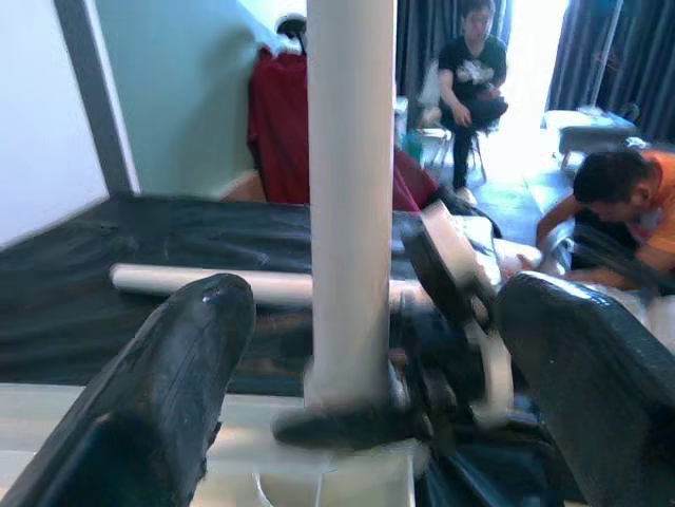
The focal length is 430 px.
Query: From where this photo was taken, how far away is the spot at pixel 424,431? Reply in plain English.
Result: Estimated at 23.1 cm.
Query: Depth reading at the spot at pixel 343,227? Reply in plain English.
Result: It's roughly 20.6 cm from the lens.
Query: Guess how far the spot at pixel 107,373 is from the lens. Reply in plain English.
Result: 6.3 cm from the camera.
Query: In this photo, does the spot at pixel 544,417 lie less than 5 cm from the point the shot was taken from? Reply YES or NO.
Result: NO
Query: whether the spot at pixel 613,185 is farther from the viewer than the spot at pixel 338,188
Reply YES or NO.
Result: YES
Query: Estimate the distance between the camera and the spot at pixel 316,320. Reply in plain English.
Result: Close to 22.4 cm.
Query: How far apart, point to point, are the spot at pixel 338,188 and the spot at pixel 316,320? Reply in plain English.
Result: Straight line: 7.1 cm.
